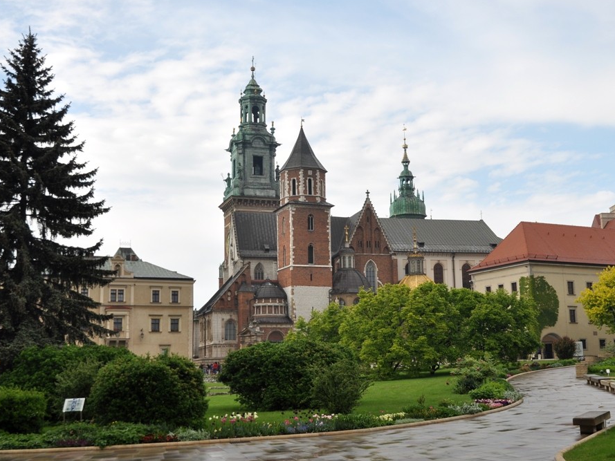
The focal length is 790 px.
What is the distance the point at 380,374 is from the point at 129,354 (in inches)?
953

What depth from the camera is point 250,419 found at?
82.3ft

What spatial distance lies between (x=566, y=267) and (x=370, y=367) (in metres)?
29.7

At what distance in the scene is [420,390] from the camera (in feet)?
125

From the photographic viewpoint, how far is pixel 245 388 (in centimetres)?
3179

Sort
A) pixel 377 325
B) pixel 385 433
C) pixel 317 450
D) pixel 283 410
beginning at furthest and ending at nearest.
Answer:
1. pixel 377 325
2. pixel 283 410
3. pixel 385 433
4. pixel 317 450

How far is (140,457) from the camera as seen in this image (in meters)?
18.7

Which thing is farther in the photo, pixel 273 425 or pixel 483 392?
pixel 483 392

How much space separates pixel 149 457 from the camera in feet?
61.1

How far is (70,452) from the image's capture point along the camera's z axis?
20252 millimetres

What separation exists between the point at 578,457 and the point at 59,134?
2539 cm

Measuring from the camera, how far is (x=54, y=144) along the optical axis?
1310 inches

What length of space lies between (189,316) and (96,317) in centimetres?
4301

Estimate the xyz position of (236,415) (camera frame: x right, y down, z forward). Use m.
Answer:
(-2.48, 6.43, 27.33)

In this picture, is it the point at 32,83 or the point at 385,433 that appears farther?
the point at 32,83

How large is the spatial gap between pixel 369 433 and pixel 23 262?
16.3 meters

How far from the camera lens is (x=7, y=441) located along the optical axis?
2118 cm

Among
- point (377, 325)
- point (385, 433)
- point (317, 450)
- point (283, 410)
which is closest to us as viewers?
point (317, 450)

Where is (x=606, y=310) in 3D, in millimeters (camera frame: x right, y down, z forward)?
(23691, 6364, 62601)

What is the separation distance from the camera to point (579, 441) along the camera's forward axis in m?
18.4

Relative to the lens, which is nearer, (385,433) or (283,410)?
(385,433)

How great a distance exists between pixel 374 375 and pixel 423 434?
2800cm

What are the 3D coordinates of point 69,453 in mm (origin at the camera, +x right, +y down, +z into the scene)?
(-6068, 5698, 19987)
